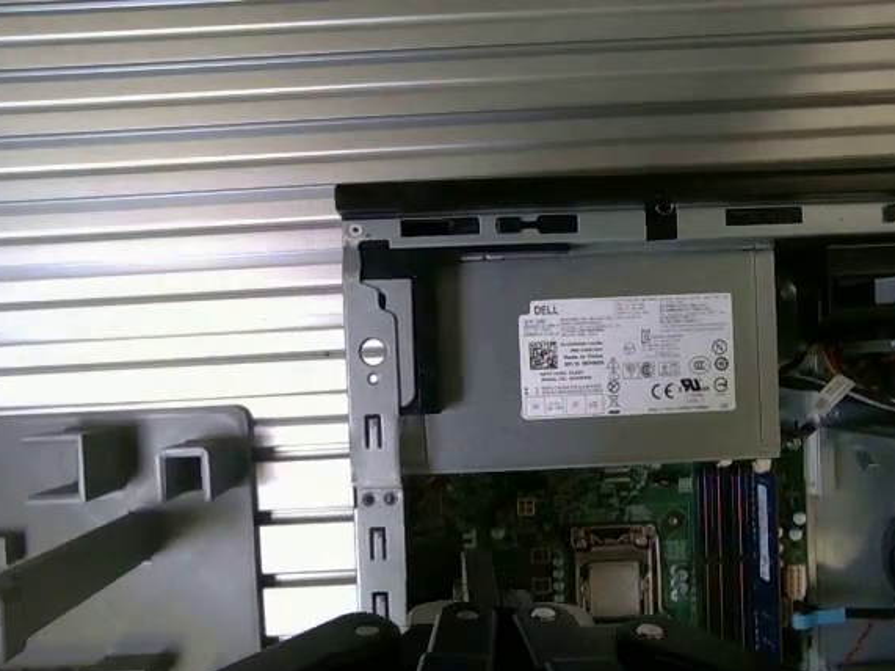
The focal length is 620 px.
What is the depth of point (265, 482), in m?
0.380
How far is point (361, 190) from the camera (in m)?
0.209
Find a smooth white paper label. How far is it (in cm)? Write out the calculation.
Pixel: (646, 353)
Edges: (521, 361), (732, 351)
Size in pixels = sqrt((732 - 521)^2 + (361 - 351)^2) = 211 px
Actual size: about 7.7 cm
Depth = focal length * actual size / size in pixels = 620 * 7.7 / 211 = 22.6 cm
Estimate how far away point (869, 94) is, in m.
0.368
